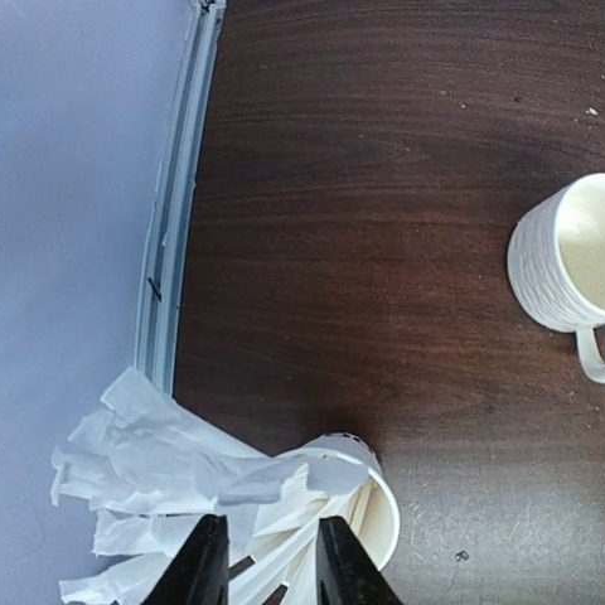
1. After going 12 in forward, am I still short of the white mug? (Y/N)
N
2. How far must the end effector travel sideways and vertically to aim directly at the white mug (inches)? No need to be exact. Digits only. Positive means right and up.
+10, +1
